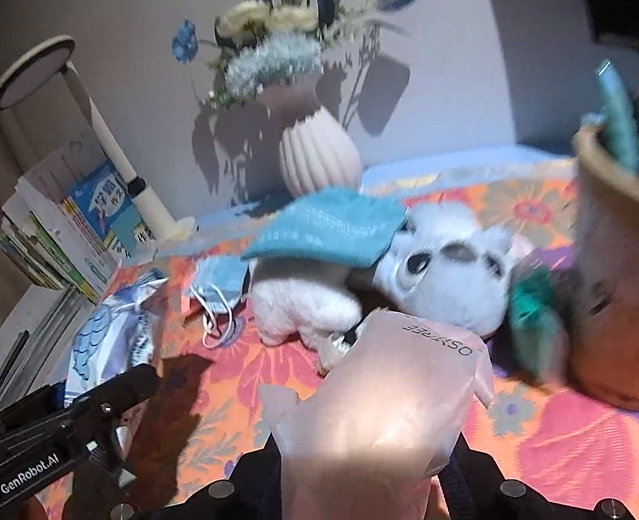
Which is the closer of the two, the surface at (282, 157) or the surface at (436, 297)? the surface at (436, 297)
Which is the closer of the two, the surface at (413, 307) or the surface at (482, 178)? the surface at (413, 307)
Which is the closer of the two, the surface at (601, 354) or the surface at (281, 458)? the surface at (281, 458)
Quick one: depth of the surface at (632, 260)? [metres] 0.088 m
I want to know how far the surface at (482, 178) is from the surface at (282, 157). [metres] 0.220 m
